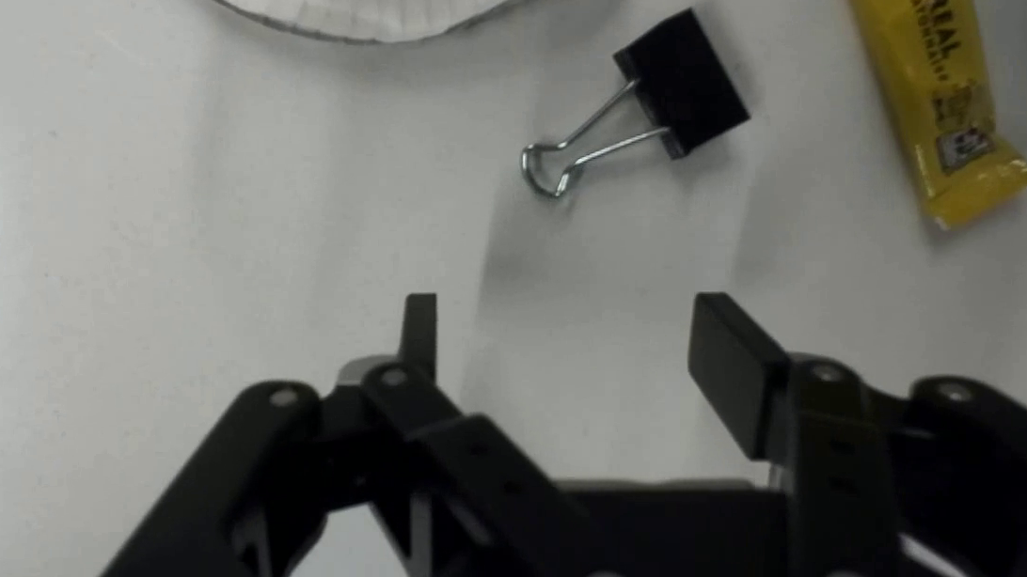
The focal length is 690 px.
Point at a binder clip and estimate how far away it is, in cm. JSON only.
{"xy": [671, 66], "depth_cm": 17.5}
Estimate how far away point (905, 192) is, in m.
0.195
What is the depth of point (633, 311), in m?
0.197
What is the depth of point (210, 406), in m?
0.195
